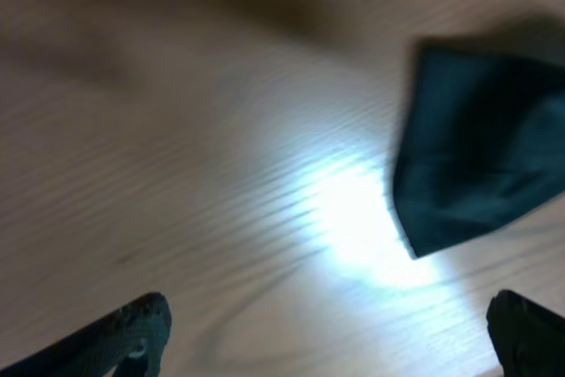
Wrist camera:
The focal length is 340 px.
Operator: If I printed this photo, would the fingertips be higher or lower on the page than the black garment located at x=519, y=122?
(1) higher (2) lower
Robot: 2
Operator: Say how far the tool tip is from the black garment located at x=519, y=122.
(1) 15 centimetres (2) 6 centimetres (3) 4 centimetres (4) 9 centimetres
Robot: 1
